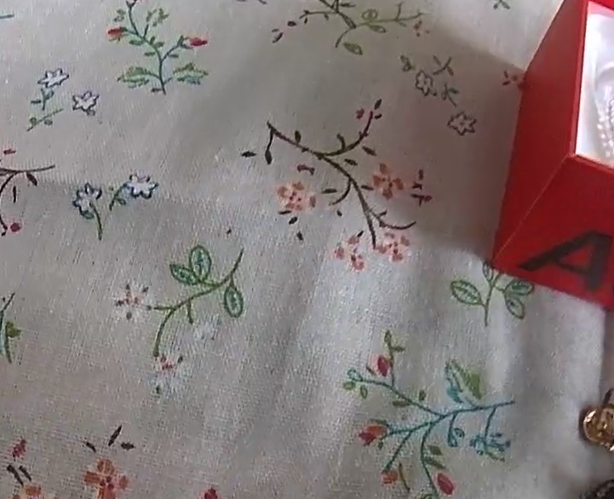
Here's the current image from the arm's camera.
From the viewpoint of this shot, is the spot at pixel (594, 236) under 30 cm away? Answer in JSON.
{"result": true}
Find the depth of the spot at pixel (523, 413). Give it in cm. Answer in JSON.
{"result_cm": 16.2}
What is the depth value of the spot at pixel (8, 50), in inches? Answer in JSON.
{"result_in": 7.9}
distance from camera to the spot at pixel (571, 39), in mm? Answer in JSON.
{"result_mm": 164}
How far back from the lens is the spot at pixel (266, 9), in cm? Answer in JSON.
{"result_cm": 22.1}
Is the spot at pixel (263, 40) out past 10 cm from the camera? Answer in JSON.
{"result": true}
